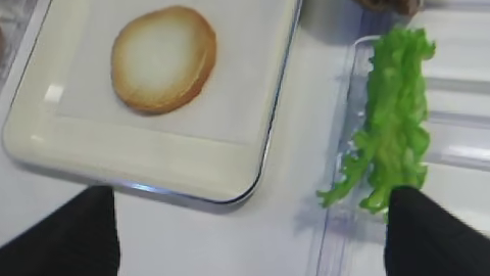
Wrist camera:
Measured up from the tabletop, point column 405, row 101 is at 98 millimetres.
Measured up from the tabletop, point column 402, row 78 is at 92 millimetres.
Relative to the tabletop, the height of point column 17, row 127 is 18 millimetres.
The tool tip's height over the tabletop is 223 millimetres.
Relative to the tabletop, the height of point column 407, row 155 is 92 millimetres.
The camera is 338 millimetres above the tabletop.
